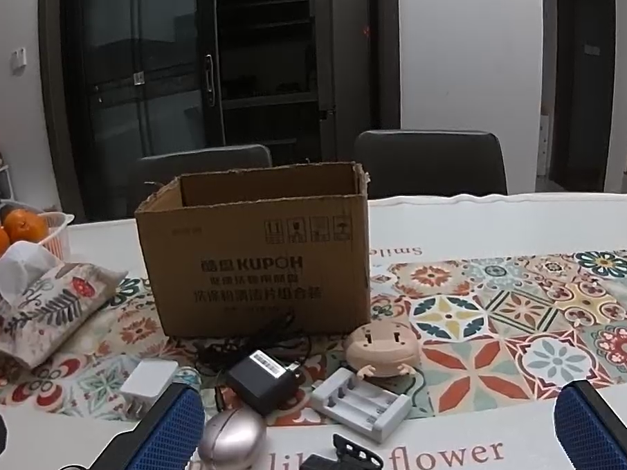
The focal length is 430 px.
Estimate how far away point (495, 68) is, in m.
1.52
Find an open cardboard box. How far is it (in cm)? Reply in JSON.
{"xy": [257, 257], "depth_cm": 39.0}
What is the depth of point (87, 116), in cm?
151.4
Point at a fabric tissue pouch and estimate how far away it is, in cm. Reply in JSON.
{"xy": [46, 306], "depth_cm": 39.3}
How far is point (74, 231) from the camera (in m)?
0.78
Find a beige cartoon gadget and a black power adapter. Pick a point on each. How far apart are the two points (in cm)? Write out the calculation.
Beige cartoon gadget: pixel (382, 344), depth ≈ 37.1 cm
Black power adapter: pixel (264, 376), depth ≈ 34.3 cm
Gap across the image ≈ 10.2 cm
Depth gap = 37.1 − 34.3 = 2.8 cm
Total distance = √(gap across the image² + depth gap²) = √(10.2² + 2.8²) = 10.6 cm
